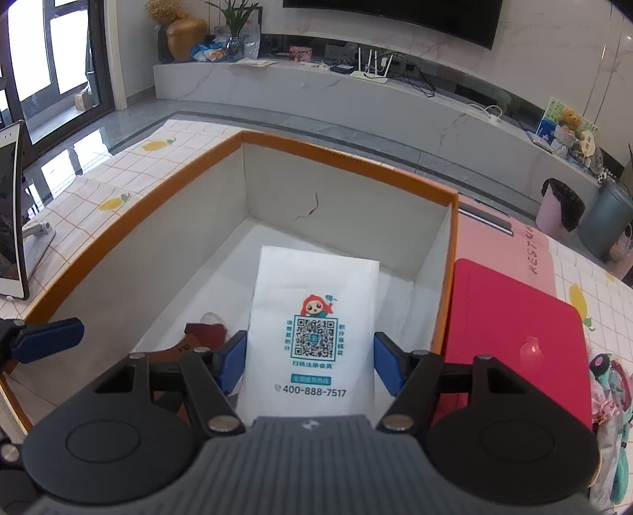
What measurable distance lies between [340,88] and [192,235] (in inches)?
58.78

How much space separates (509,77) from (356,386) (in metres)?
1.827

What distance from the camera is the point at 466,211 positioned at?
0.396 meters

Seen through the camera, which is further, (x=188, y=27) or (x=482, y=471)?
(x=188, y=27)

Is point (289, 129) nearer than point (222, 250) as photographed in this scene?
No

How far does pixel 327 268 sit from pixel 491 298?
0.101 metres

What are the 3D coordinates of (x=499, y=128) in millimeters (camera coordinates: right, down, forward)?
(955, -707, 1171)

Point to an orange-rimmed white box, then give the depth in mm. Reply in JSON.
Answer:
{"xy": [131, 222], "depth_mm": 180}

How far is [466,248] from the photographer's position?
1.145 feet

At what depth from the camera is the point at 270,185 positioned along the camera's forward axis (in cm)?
29.6

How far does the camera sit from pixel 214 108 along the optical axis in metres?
1.665

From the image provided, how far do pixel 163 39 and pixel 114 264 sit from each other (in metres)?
2.303

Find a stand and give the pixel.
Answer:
[36,243]

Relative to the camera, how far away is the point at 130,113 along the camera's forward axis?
167.1 centimetres

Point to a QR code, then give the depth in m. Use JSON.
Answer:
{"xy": [314, 338], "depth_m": 0.131}

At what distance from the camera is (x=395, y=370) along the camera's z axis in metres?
0.101

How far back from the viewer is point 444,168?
53.78 inches

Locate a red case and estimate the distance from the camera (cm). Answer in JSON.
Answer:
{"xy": [510, 337], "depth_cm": 13.6}

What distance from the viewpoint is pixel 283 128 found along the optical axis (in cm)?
148.3

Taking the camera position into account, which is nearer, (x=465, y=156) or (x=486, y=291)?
(x=486, y=291)

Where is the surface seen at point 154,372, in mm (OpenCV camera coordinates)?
(-49, 33, 79)
